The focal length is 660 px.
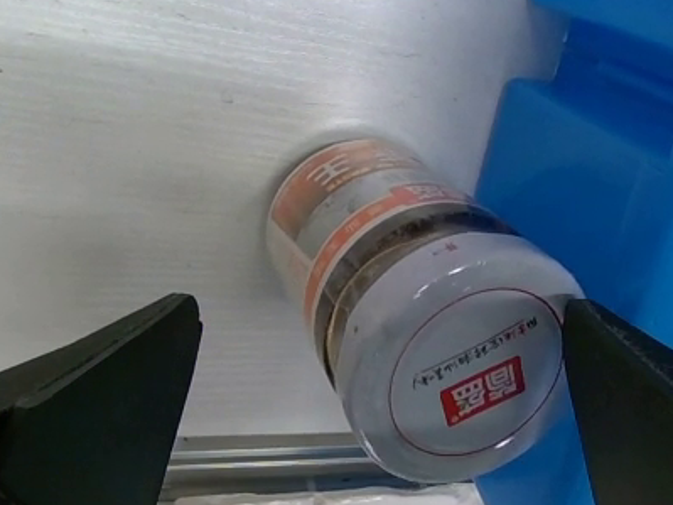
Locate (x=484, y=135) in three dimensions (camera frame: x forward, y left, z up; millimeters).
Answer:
(227, -52, 41)

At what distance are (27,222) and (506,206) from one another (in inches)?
5.88

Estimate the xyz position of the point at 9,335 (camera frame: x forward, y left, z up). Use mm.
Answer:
(227, 106, -27)

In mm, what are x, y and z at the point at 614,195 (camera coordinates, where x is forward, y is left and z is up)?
(152, -66, 14)

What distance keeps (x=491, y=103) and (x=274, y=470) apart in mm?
171

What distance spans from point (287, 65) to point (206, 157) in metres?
0.039

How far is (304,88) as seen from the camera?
0.681 ft

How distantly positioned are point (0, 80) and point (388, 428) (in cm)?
14.3

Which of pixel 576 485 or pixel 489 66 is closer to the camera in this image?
pixel 576 485

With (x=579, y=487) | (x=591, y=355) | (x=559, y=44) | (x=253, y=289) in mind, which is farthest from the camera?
(x=253, y=289)

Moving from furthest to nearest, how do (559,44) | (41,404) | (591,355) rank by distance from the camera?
(559,44) > (591,355) > (41,404)

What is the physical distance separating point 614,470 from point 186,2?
162 millimetres

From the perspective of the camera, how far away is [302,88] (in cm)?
20.7

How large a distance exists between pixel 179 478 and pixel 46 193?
0.420 ft

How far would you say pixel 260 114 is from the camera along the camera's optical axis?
209mm

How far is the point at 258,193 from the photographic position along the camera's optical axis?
22.1cm

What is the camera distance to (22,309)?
22.4cm

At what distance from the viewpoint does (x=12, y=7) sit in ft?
0.601

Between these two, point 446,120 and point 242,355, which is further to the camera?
point 242,355

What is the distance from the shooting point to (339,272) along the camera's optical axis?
15.5 cm

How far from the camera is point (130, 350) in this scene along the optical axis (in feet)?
0.391

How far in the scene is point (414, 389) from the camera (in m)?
0.141
